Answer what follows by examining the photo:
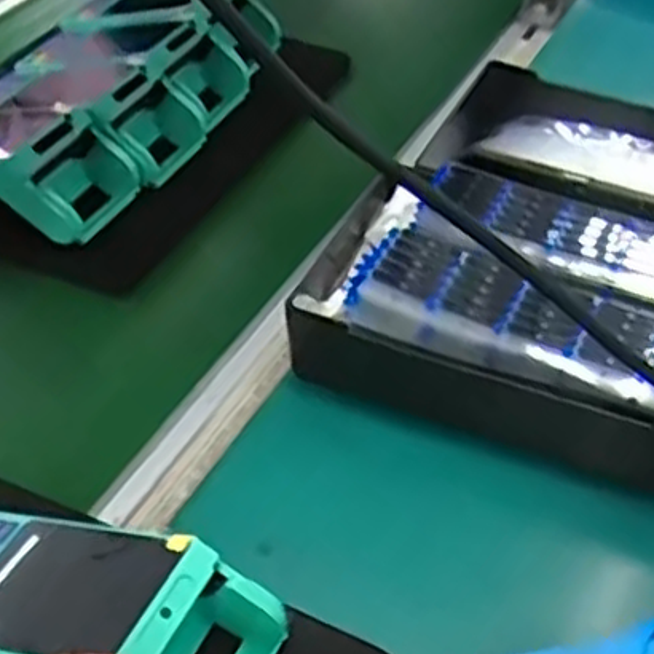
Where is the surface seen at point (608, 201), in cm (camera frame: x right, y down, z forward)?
(16.8, -7.4, 56.4)

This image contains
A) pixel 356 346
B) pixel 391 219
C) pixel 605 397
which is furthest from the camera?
pixel 391 219

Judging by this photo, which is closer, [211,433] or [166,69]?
[211,433]

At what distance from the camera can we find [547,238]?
55.5 cm

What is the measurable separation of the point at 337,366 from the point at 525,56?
0.496 meters

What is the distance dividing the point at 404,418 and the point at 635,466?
0.454ft

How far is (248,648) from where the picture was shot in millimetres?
421

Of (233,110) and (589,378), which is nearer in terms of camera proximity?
(589,378)

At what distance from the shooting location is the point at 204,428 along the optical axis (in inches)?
21.69

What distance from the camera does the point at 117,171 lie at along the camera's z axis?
2.295 ft

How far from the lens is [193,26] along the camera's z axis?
30.57 inches

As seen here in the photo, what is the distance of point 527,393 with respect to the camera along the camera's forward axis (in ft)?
1.636

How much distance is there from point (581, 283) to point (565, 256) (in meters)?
0.021

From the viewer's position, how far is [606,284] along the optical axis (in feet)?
1.714

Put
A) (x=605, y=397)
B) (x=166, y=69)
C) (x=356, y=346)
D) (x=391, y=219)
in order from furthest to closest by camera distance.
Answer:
(x=166, y=69)
(x=391, y=219)
(x=356, y=346)
(x=605, y=397)

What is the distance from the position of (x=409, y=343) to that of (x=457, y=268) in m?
0.051

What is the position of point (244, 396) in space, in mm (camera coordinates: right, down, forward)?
(-48, 42, 565)

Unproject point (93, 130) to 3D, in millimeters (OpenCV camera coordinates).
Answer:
(-155, -129, 689)

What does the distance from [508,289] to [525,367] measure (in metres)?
0.051

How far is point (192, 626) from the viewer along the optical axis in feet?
1.404

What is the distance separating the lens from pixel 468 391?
1.702ft

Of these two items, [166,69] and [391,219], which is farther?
[166,69]

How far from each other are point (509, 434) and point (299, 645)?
0.175 meters
